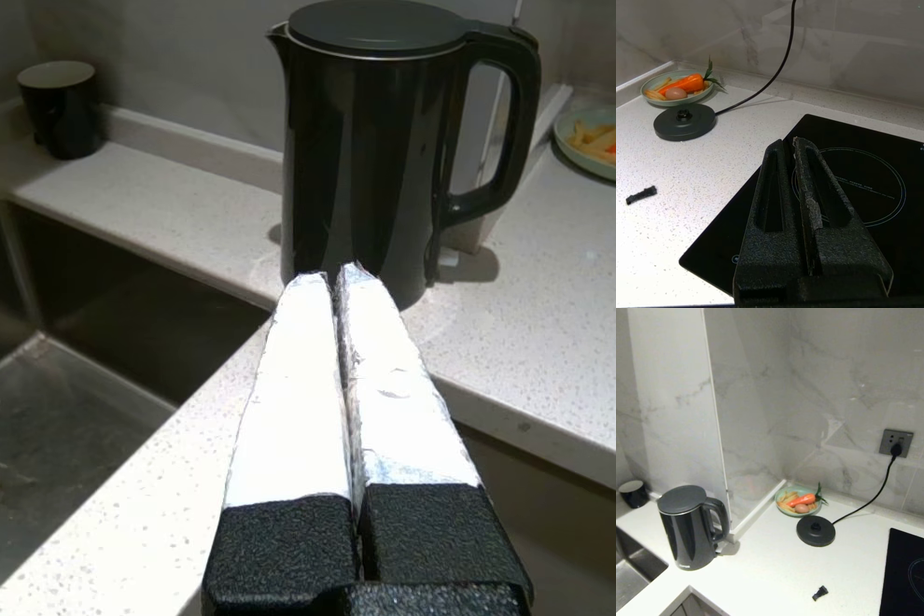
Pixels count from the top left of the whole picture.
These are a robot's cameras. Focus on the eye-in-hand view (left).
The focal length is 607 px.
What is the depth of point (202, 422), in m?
0.440
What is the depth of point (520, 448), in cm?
46.9
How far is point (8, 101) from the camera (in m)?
0.798
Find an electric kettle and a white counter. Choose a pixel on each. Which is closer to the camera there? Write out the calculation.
Electric kettle: at (369, 138), depth ≈ 43.3 cm
White counter: at (612, 334), depth ≈ 51.7 cm
Comparison: 43.3 < 51.7
Closer: electric kettle
